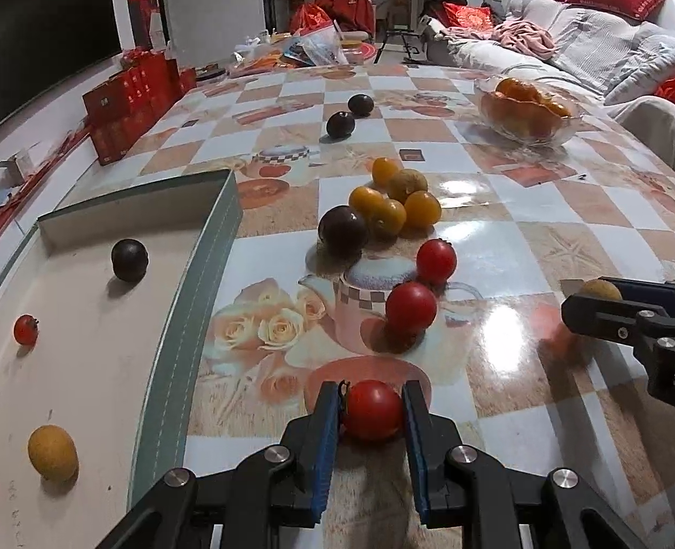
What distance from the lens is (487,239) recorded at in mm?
190

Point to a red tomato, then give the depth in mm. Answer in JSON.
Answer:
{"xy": [372, 410], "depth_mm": 105}

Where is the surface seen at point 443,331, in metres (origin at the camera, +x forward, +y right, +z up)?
(0.149, 0.050, -0.026)

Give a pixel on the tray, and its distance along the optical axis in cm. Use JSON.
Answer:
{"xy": [196, 282], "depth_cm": 14.3}

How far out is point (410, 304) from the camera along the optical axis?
0.455 feet

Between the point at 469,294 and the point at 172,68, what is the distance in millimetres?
2920

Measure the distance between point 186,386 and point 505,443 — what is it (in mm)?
134

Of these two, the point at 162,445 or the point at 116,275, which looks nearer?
the point at 162,445

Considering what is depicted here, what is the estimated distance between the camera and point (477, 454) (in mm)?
70

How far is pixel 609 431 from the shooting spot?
3.96 inches

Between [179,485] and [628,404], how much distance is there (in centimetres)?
18.8

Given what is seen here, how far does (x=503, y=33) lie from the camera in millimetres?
1509

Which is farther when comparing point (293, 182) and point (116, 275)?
point (293, 182)

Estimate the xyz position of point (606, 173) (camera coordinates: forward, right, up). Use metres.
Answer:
(0.259, 0.284, 0.119)

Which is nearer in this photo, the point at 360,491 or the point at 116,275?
the point at 360,491

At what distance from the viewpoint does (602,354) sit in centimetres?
12.8

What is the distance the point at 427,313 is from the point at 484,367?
0.121 ft

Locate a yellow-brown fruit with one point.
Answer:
(52, 453)

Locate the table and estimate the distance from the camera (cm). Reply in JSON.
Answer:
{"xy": [530, 239], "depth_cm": 19.0}

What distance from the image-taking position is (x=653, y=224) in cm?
20.1

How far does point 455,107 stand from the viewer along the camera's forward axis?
14.46 inches
